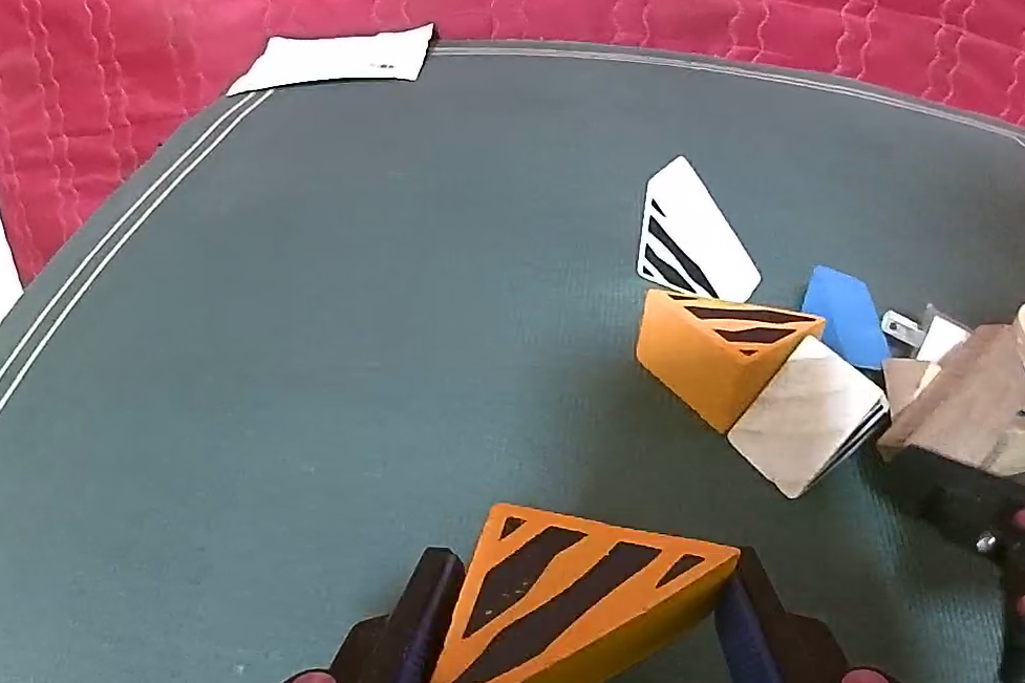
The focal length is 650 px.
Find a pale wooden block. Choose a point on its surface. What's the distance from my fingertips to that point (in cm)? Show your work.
Where the fingertips would meet: at (593, 560), depth ≈ 13.1 cm
Pale wooden block: at (820, 406), depth ≈ 18.0 cm
Ahead = object depth - fingertip depth = 18.0 - 13.1 = 4.9 cm
Right of the fingertips ≈ 6.6 cm
Down from the fingertips ≈ -3.1 cm
Straight-line distance = sqrt(ahead^2 + right^2 + down^2) = sqrt(4.9^2 + 6.6^2 + (-3.1)^2) = 8.8 cm
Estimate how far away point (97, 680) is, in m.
0.118
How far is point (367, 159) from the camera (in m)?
0.310
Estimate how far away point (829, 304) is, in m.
0.207
